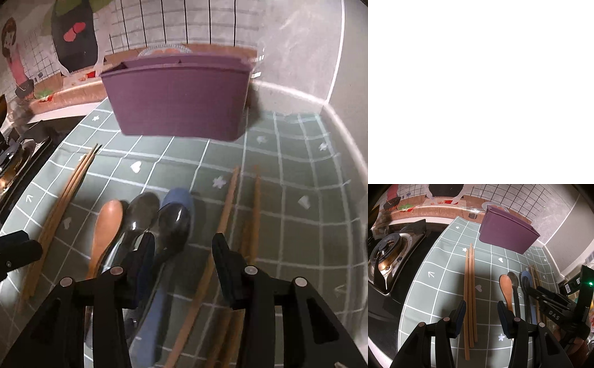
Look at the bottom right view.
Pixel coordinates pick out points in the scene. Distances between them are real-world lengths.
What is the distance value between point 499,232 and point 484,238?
0.053 metres

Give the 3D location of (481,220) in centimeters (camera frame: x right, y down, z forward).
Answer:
(0.2, -24.5, 30.1)

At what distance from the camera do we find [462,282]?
0.166 metres

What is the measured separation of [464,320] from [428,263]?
0.131 meters

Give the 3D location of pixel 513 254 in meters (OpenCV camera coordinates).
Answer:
(0.112, -0.089, 0.277)

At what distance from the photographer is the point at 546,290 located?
174 millimetres

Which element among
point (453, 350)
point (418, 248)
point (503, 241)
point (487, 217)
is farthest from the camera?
point (503, 241)

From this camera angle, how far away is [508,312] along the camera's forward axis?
88 mm

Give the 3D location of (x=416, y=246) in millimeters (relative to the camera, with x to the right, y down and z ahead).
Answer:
(-166, -87, 165)

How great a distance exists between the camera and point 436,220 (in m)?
0.255

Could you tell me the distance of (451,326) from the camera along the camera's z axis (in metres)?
0.068

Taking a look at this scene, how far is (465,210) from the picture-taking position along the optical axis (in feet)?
0.863

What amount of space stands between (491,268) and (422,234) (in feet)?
0.718

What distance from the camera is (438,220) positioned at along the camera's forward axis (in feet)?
0.849

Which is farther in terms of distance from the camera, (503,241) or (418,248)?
(503,241)

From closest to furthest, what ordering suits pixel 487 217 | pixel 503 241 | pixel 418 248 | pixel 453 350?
1. pixel 453 350
2. pixel 418 248
3. pixel 487 217
4. pixel 503 241

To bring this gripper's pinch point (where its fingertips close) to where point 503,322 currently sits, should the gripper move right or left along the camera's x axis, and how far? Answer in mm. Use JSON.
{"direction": "right", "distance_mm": 24}

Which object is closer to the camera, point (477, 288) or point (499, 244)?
point (477, 288)

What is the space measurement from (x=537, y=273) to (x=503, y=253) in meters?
0.140

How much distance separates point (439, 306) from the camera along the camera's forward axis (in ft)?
0.423

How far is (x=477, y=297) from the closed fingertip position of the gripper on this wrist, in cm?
3.2

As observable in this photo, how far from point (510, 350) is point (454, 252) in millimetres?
250

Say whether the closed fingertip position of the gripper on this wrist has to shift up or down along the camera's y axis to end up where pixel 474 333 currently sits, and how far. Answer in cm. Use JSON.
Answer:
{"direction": "down", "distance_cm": 5.3}

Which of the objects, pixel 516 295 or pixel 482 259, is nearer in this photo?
pixel 516 295

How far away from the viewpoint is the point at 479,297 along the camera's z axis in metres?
0.163

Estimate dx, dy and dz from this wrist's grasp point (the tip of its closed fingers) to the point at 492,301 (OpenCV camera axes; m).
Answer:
(0.022, 0.008, 0.037)

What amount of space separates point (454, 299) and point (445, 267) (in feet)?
0.234
